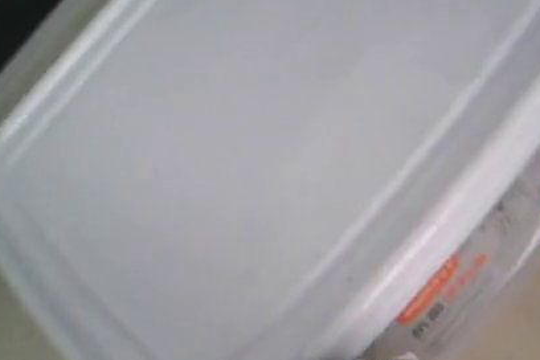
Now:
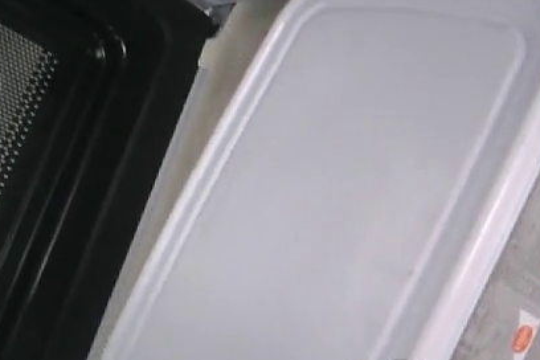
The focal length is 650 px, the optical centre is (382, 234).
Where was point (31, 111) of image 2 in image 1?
out of view
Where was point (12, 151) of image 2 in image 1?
out of view
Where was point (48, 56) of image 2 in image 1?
out of view
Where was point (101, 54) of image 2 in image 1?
out of view
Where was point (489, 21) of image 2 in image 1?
out of view
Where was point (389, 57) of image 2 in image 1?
out of view
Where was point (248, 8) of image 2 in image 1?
out of view
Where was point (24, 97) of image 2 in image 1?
out of view
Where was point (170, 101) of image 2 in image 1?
out of view
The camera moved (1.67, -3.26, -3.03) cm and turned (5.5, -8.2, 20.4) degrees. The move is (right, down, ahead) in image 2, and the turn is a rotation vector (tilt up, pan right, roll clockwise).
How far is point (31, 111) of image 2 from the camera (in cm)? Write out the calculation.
Match in image 1: out of view, so can't triangulate
Estimated depth ≈ 32.9 cm
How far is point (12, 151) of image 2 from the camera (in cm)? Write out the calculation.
Match in image 1: out of view, so can't triangulate
Estimated depth ≈ 32.4 cm
